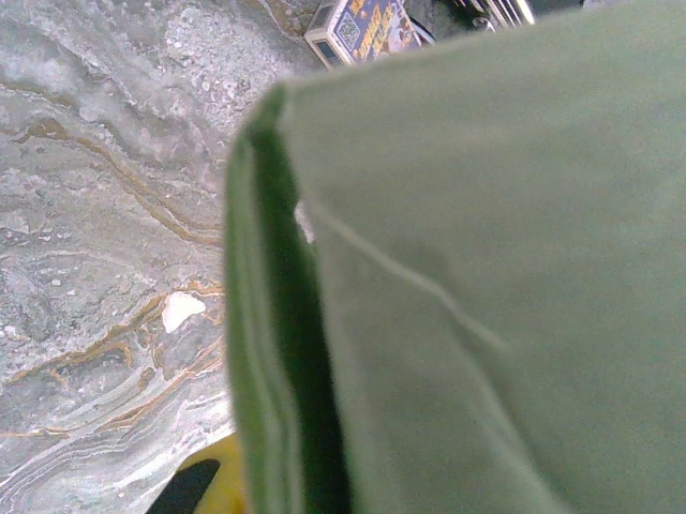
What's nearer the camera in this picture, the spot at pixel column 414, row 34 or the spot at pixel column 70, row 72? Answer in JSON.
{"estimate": "spot at pixel column 70, row 72"}
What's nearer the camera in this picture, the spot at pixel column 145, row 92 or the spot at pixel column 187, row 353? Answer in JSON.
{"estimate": "spot at pixel column 145, row 92"}
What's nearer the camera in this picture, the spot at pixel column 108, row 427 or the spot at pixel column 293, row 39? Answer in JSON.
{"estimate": "spot at pixel column 108, row 427"}
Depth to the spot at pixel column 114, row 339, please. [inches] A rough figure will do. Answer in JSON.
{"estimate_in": 7}
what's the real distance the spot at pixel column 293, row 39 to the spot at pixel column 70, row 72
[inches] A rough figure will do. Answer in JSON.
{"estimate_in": 4}
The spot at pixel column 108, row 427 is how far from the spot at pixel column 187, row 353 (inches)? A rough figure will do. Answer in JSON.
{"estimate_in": 2}
